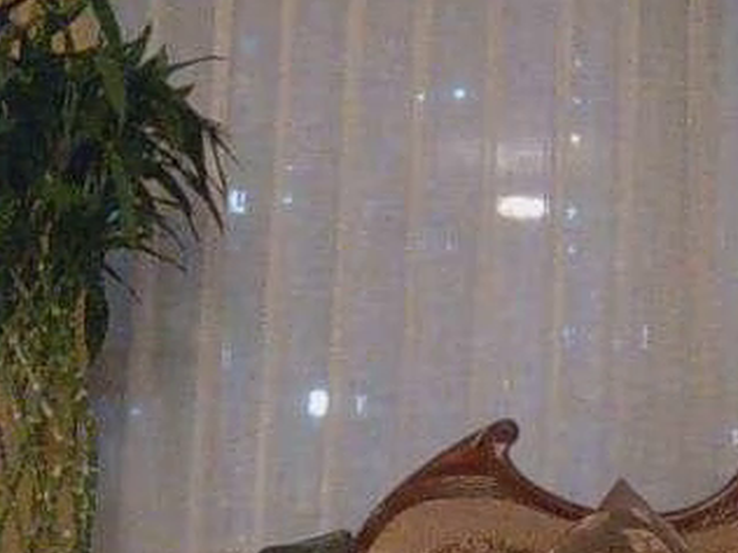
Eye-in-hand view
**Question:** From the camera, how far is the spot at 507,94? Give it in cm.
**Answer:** It's about 258.3 centimetres away.

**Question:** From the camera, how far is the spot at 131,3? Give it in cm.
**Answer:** It's about 273.7 centimetres away.

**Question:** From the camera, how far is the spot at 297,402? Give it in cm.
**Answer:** It's about 258.6 centimetres away.

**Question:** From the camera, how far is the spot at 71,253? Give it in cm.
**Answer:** It's about 191.9 centimetres away.

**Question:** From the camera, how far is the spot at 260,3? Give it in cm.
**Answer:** It's about 270.4 centimetres away.

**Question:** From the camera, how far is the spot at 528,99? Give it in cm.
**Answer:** It's about 257.4 centimetres away.

